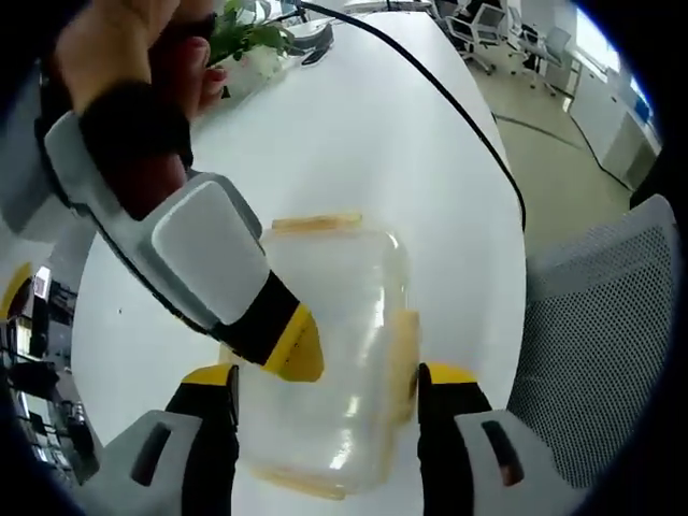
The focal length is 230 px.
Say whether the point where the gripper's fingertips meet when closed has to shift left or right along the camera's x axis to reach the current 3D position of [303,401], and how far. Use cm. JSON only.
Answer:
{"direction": "left", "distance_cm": 2.7}

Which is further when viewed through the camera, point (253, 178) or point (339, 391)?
point (253, 178)

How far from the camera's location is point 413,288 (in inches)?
7.28

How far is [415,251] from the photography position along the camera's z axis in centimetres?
19.6

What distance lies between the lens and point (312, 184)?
9.98 inches

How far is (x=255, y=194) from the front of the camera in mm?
273

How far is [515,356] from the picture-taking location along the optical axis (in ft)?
0.457

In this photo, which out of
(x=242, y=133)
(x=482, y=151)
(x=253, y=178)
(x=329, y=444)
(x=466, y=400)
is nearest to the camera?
(x=466, y=400)

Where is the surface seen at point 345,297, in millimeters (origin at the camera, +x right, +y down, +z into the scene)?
(7, 32, 194)

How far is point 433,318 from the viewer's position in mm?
172

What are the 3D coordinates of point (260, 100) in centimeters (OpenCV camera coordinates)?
(-17.2, -35.5, 39.5)

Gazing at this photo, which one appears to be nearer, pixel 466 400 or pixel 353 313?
pixel 466 400

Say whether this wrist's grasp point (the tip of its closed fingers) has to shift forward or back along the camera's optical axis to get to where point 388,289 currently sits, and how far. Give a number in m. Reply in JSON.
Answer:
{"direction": "forward", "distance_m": 0.064}

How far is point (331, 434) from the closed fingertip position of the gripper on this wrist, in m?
0.103

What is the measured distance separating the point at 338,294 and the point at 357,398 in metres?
0.092

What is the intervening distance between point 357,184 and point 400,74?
0.301m

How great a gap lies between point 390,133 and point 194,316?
0.963 ft

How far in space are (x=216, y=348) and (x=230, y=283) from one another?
0.216 meters

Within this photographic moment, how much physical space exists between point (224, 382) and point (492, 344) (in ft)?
0.635

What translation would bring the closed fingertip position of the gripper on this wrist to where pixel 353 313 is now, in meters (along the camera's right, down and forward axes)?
(0.015, -0.006, 0.063)

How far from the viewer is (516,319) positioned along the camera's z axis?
0.492 ft

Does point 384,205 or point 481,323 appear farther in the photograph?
point 384,205

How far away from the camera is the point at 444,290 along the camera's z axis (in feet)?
0.582

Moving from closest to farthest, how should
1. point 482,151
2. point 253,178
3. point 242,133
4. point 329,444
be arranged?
1. point 329,444
2. point 482,151
3. point 253,178
4. point 242,133

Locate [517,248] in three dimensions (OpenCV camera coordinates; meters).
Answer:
(0.174, -0.011, 0.170)

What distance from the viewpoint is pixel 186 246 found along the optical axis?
36 mm

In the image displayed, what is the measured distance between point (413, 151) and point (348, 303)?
0.190m
